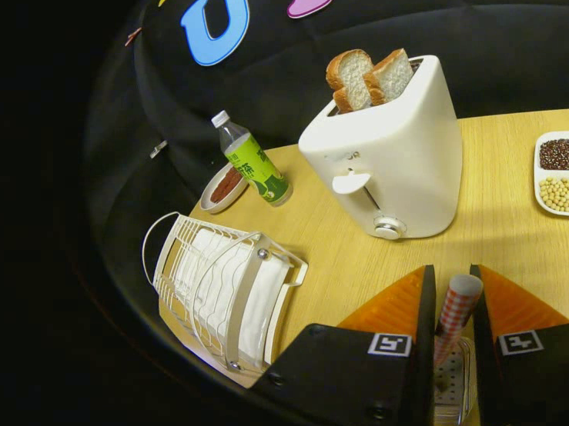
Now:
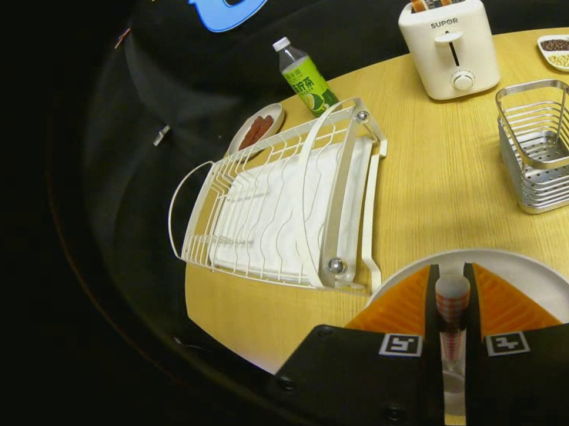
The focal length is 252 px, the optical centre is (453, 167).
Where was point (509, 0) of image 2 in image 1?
[519, 59]
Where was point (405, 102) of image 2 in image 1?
[340, 218]
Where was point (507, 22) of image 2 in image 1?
[511, 94]
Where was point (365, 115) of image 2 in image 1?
[265, 253]
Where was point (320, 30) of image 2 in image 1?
[297, 81]
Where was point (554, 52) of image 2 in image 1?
[553, 172]
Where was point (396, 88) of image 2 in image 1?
hidden
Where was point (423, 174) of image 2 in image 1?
hidden
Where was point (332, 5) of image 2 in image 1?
[306, 55]
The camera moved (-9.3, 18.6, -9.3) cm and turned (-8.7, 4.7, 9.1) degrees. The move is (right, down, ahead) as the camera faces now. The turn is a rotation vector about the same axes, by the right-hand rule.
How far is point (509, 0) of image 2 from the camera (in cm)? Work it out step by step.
In image 1: (519, 59)
Lens distortion: too large to triangulate
Estimated depth: about 53.4 cm
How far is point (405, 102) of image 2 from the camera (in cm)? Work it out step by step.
In image 1: (340, 218)
Lens distortion: too large to triangulate
Estimated depth: about 41.9 cm
